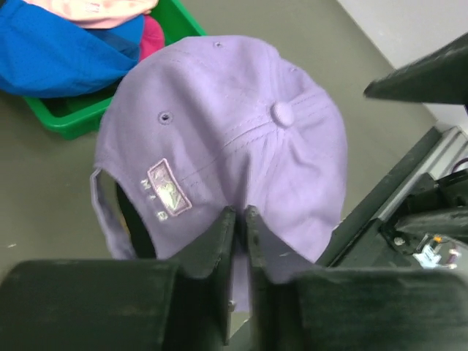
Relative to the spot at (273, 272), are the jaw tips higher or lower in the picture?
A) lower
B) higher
B

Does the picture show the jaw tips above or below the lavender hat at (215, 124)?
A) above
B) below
B

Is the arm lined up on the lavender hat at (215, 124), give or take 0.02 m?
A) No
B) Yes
A

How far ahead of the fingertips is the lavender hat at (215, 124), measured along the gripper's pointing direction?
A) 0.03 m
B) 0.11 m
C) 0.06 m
A

